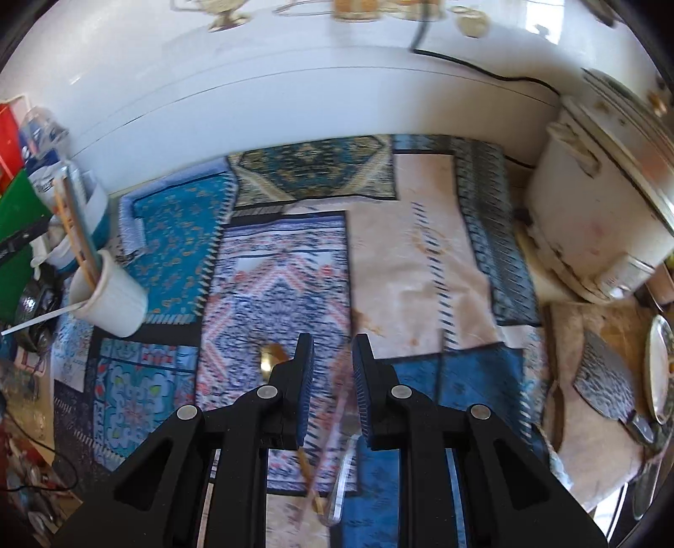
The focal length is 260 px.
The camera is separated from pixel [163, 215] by 0.375 m.
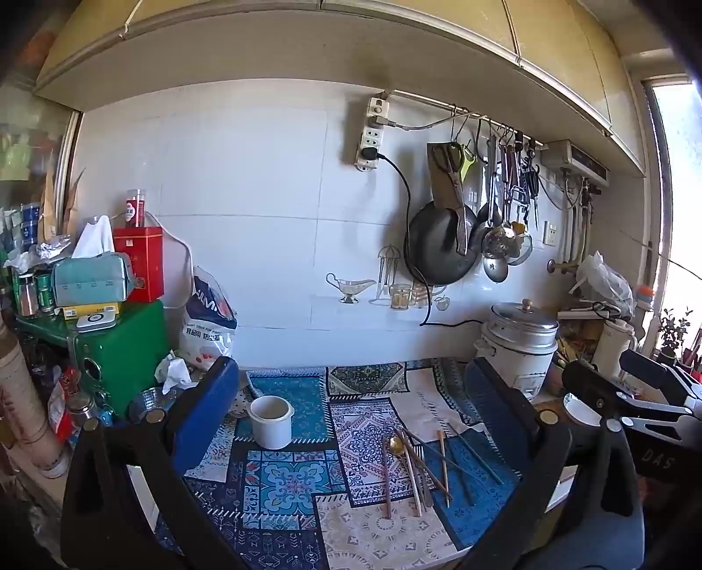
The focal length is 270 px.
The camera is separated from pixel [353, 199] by 0.658 m.
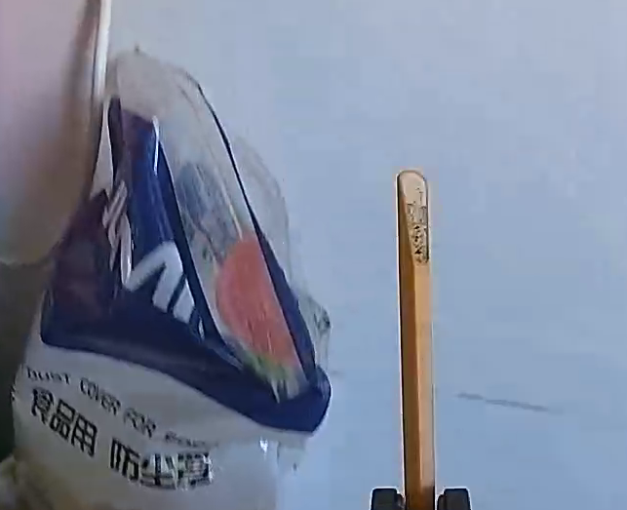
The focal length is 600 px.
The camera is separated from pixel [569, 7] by 0.231 m.
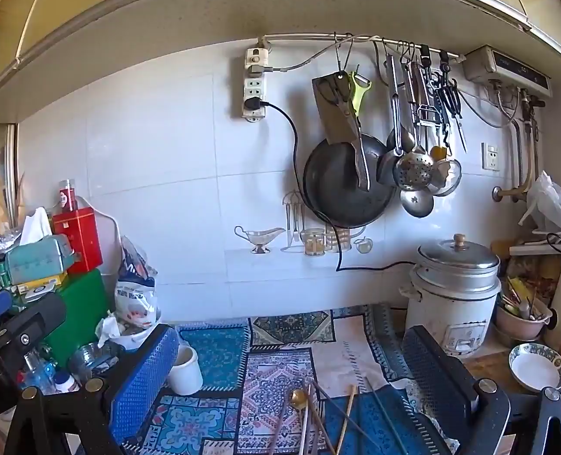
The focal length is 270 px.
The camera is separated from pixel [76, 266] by 0.633 m.
